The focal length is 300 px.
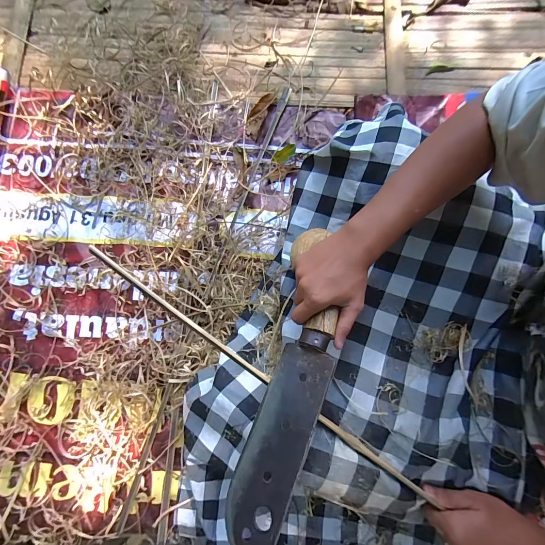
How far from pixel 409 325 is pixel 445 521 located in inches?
8.90

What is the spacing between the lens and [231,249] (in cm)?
56.6

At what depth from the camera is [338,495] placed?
35.7 centimetres

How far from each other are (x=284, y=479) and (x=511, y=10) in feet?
3.463

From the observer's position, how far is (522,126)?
272 mm

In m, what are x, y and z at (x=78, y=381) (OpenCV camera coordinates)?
(-0.357, 0.200, 0.544)

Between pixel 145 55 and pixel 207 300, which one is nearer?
pixel 207 300

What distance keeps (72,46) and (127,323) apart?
2.175 ft

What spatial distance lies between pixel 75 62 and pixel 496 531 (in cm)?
110.4

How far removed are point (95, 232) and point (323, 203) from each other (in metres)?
0.456

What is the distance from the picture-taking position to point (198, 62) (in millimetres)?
675

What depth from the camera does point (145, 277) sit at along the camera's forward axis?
0.566 metres

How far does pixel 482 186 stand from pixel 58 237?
735 millimetres

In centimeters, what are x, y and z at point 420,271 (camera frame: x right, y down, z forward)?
(21.2, -0.2, 42.1)

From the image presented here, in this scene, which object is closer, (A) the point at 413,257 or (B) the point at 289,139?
(A) the point at 413,257

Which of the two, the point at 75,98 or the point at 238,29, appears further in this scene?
the point at 238,29

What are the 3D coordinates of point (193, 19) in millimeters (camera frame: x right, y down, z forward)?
(-184, -593, 692)

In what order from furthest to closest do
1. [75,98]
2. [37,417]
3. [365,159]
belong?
[75,98]
[37,417]
[365,159]

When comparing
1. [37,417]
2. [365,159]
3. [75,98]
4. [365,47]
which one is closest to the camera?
[365,159]

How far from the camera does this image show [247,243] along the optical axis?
577 mm

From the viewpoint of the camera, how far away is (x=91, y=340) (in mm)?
558

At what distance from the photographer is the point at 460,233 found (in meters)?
0.403

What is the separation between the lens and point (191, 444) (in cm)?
44.0
